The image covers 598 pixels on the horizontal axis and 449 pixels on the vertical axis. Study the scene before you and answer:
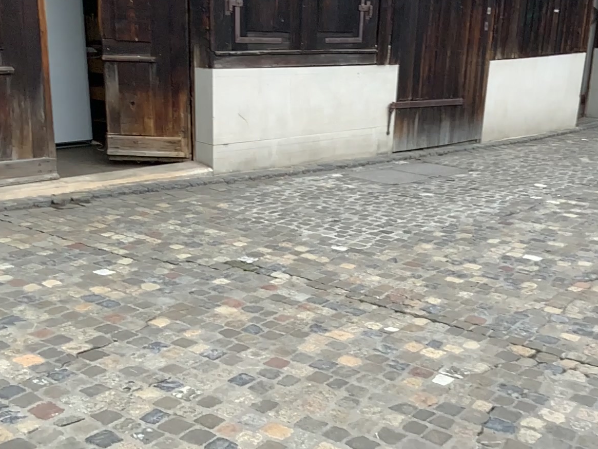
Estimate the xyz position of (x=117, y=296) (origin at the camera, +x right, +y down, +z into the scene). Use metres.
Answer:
(-0.85, 0.34, 3.90)

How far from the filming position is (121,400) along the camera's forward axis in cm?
289

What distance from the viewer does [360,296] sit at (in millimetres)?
4045

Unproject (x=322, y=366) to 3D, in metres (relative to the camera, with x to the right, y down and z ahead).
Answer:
(0.09, 0.56, 3.23)

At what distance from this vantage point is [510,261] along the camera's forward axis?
186 inches

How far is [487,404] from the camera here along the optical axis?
294 centimetres

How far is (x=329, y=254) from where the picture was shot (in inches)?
187

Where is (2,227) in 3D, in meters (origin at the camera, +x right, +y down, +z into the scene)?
(-1.74, 0.02, 4.96)

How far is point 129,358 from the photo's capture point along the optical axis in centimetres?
324

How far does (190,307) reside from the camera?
379 centimetres

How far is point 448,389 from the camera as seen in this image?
3.06 m

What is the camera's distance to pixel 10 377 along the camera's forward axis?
9.97 ft
